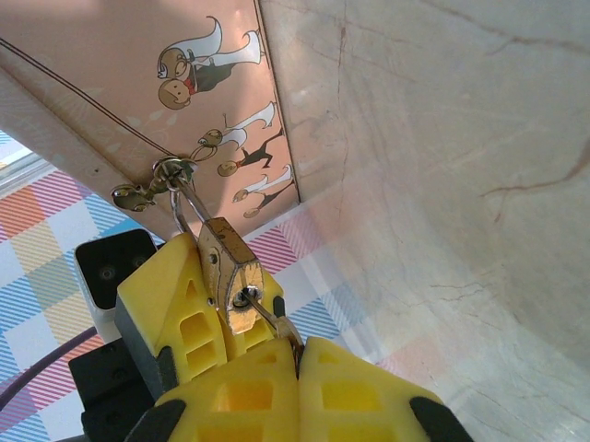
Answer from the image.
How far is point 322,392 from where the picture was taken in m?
0.069m

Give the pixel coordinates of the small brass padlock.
230,267

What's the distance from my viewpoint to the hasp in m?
0.164m

